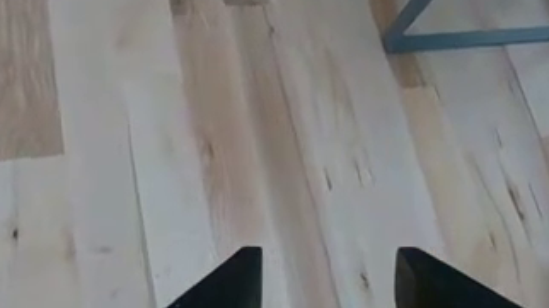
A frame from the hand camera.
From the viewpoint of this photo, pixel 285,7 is 46.3 cm away.
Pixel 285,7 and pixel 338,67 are 6.7 cm apart.
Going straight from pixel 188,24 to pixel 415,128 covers 19.9 cm.
